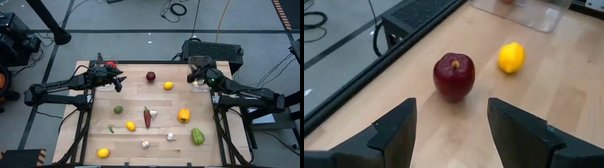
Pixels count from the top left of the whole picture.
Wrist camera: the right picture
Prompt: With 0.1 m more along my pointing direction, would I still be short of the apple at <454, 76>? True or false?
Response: True.

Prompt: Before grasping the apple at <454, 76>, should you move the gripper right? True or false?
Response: True.

